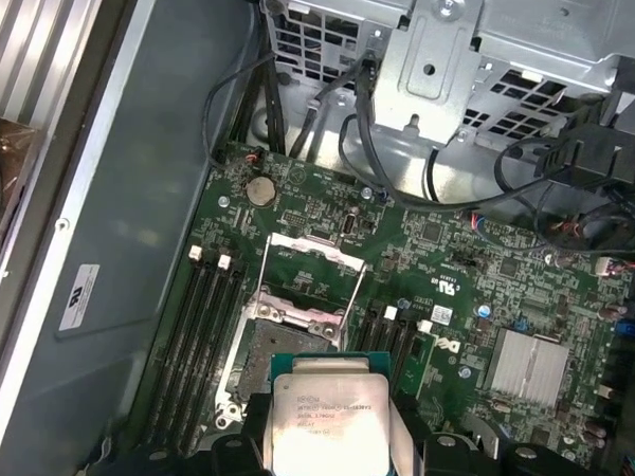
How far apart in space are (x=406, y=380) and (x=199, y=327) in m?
0.147

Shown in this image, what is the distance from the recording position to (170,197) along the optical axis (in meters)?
0.250

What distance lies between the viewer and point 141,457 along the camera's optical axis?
0.108 m

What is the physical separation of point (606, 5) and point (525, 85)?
0.050 m

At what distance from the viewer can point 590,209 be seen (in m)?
0.289

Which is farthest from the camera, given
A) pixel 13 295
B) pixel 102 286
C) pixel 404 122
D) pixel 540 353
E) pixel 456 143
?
pixel 456 143

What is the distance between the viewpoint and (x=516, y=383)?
0.277 metres

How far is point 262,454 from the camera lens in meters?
0.119

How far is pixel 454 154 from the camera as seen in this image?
31.6 centimetres

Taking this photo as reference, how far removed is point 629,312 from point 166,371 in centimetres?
32.1

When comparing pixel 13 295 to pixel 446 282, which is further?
pixel 446 282

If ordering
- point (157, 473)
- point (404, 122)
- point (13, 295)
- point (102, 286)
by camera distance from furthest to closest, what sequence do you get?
point (404, 122) > point (102, 286) > point (13, 295) > point (157, 473)

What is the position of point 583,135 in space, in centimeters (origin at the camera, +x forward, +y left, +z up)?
(22.7, -14.2, 5.5)

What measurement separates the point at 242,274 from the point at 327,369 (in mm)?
142

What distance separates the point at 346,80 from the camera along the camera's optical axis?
0.954 ft

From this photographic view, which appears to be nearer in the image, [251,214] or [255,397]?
[255,397]

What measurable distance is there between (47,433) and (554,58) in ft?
1.041

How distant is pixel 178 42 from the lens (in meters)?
0.197

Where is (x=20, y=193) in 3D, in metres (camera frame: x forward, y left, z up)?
(0.321, 0.233, 0.035)

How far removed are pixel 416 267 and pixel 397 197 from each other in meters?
0.053

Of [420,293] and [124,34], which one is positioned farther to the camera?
[420,293]

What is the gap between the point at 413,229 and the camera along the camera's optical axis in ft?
0.975

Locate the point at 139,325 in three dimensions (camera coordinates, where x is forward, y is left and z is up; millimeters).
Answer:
(258, 112, -55)
